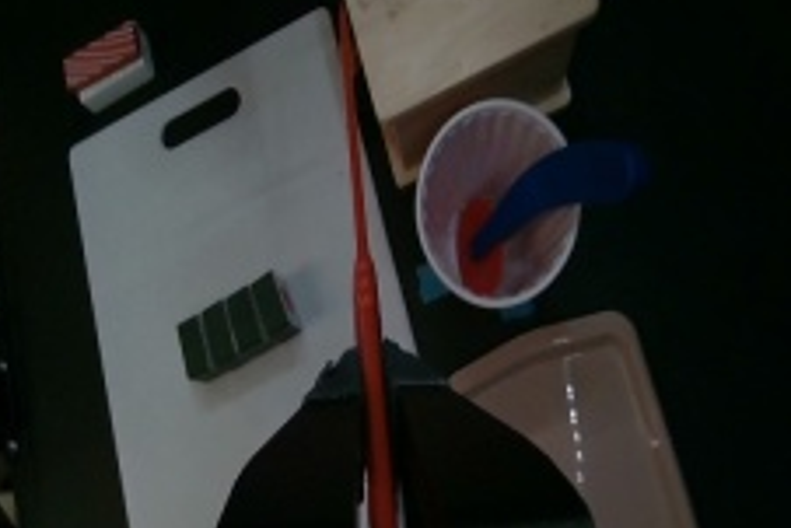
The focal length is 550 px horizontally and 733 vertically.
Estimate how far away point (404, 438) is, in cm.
10.4
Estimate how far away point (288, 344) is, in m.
0.474
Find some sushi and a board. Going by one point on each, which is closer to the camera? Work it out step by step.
Sushi: pixel (243, 330), depth ≈ 44.4 cm
Board: pixel (211, 197), depth ≈ 50.9 cm
Comparison: 44.4 < 50.9
Answer: sushi
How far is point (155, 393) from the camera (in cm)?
49.5
